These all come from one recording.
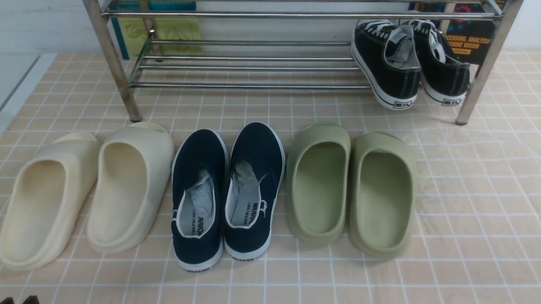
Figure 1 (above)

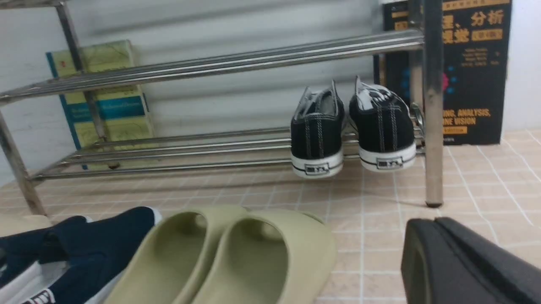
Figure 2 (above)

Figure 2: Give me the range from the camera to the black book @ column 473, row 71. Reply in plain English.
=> The black book @ column 473, row 71 sits about 64 centimetres away.
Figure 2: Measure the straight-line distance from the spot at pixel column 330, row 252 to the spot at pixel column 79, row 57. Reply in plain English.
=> Around 70 centimetres, point to point.
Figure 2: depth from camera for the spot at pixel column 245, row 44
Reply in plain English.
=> Maybe 77 centimetres.
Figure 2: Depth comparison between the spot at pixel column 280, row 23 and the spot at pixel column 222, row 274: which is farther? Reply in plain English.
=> That would be the spot at pixel column 280, row 23.
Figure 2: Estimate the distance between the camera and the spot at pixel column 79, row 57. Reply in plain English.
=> 83 centimetres or so.
